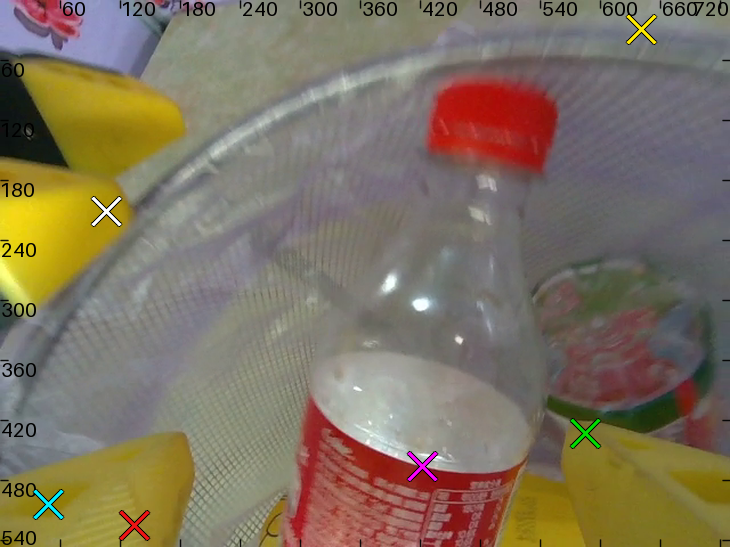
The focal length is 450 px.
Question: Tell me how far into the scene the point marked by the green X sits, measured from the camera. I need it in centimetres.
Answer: 8.4 centimeters.

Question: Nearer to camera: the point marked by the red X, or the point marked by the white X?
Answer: The point marked by the red X.

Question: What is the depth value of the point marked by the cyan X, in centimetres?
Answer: 7.2 centimeters.

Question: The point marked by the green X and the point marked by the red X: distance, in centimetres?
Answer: 8.2 centimeters.

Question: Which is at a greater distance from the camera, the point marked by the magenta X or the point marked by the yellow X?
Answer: The point marked by the yellow X.

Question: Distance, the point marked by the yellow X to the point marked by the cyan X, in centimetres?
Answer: 51.8 centimeters.

